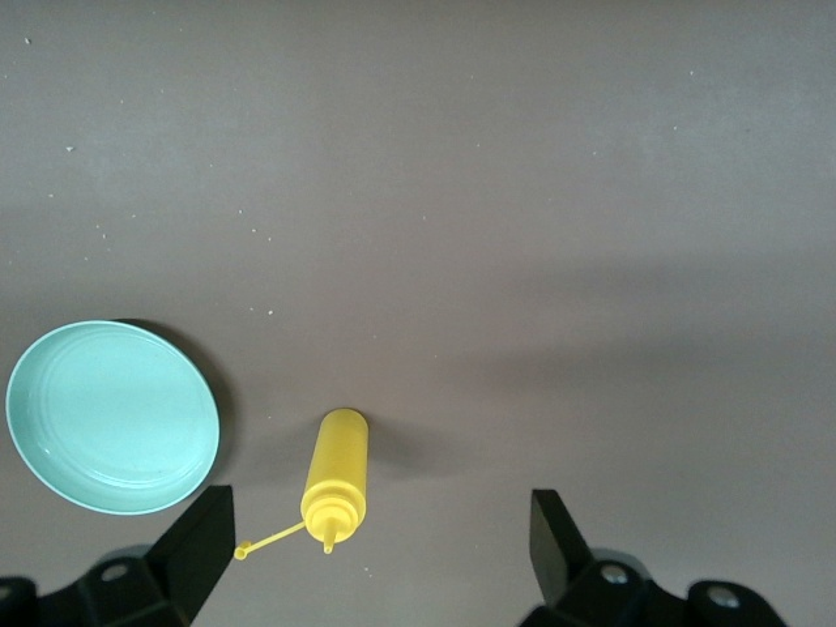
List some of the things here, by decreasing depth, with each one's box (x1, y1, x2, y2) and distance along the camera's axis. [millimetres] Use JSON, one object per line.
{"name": "turquoise plate", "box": [7, 321, 219, 515], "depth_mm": 497}
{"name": "yellow squeeze bottle", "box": [234, 409, 368, 560], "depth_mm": 352}

